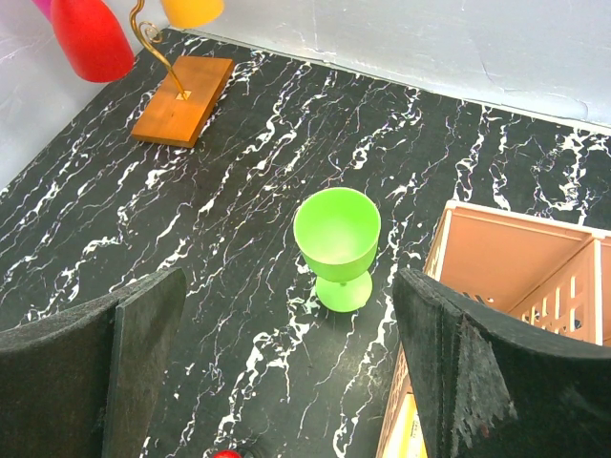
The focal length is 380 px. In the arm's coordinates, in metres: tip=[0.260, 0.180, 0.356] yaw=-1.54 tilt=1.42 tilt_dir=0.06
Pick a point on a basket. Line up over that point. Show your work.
Basket: pixel (536, 269)
Spot straight below the gripper: (342, 391)
Offset right in the picture ≈ 0.152 m
Offset up in the picture ≈ 0.045 m
Picture right, in the arm's axes = (cos(yaw), sin(yaw)) = (cos(-1.54), sin(-1.54)) = (0.031, -1.000)
Picture up, in the arm's axes = (-sin(yaw), cos(yaw)) = (1.000, 0.031)
Move = offset right × picture right + offset up × picture up = 0.152 × (0.031, -1.000) + 0.045 × (1.000, 0.031) = (0.050, -0.151) m
New position = tip + move = (0.260, 0.180) + (0.050, -0.151) = (0.310, 0.029) m
Distance to move = √(0.050² + (-0.151)²) = 0.159 m
Lined up before moving (within 0.02 m)? 0.159 ≥ 0.02, so no
